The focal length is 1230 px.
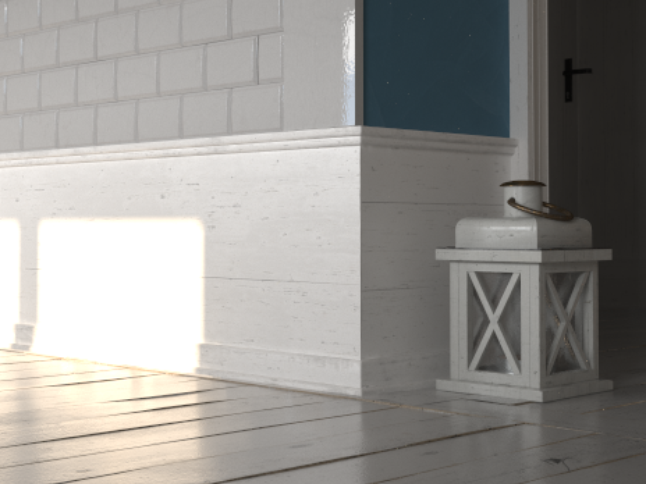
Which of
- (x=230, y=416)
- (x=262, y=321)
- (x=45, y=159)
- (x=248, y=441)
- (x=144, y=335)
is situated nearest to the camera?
(x=248, y=441)

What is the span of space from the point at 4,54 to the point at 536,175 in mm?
1684

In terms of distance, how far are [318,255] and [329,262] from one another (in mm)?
39

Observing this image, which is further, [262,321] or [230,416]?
[262,321]

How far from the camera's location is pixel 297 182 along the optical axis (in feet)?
9.45

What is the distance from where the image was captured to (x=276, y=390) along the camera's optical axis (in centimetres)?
284

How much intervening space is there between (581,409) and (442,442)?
20.0 inches

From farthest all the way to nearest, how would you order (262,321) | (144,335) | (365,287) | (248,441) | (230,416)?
(144,335) → (262,321) → (365,287) → (230,416) → (248,441)

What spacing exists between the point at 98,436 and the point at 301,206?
0.85 meters

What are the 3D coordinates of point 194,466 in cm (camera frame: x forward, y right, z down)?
(193, -20, 35)

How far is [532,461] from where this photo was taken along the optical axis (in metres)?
1.99

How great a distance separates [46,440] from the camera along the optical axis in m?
2.17

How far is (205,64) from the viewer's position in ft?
10.1

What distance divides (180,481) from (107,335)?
1622 millimetres

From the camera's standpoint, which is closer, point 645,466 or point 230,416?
point 645,466

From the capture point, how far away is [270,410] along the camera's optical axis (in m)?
2.52

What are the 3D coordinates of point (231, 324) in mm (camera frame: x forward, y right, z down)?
(3049, -225, 203)

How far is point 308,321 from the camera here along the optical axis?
2.86 meters

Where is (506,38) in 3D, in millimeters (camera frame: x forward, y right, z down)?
(3120, 466, -520)

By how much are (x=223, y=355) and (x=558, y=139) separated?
327 cm

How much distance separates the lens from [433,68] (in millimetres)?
2918

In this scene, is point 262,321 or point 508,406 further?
point 262,321

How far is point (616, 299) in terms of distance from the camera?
18.7 feet
